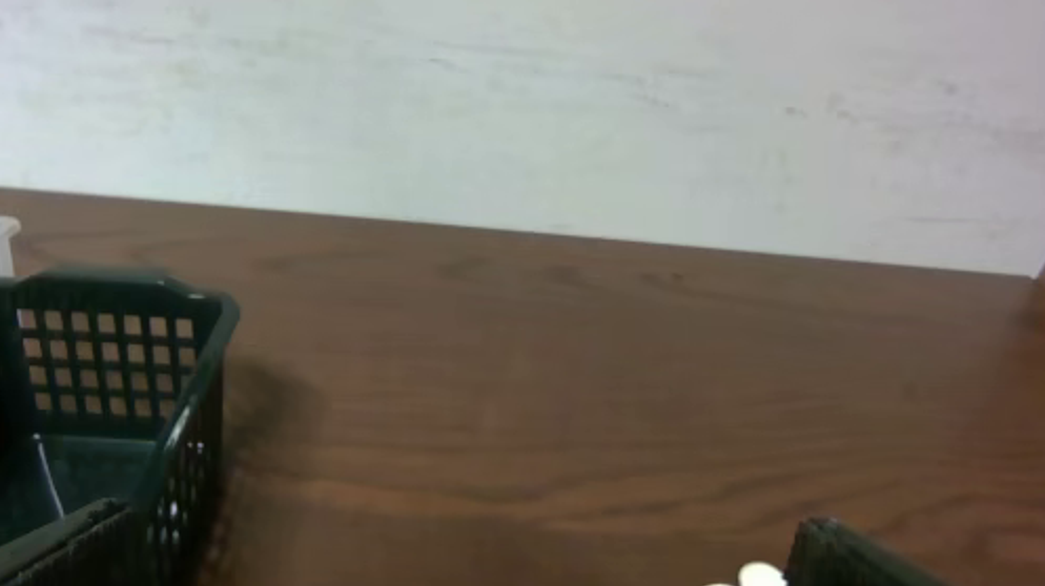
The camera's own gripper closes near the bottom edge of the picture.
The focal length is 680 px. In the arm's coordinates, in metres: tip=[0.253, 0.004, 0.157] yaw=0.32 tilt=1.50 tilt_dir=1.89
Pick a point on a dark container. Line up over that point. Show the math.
Dark container: at (26, 423)
Going straight down, the gripper lands: below the image
Gap right in the image ≈ -0.210 m
Gap up in the image ≈ 0.198 m
Image right, in the arm's axes = (cos(yaw), sin(yaw)) = (cos(0.32), sin(0.32)) = (0.949, 0.315)
Image up, in the arm's axes = (-sin(yaw), cos(yaw)) = (-0.315, 0.949)
Move = gap right * image right + gap up * image up = -0.210 * (0.949, 0.315) + 0.198 * (-0.315, 0.949) = (-0.262, 0.122) m
Target = tip + move = (0.253, 0.004) + (-0.262, 0.122) = (-0.009, 0.126) m
Distance to move = sqrt((-0.262)^2 + 0.122^2) = 0.289 m
Already lined up (within 0.02 m)? 0.289 >= 0.02, so no
